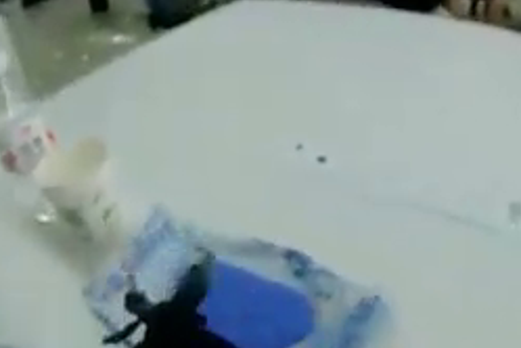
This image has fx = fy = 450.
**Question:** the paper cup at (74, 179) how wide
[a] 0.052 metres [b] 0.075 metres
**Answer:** a

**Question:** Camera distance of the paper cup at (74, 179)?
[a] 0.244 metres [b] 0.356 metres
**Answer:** b

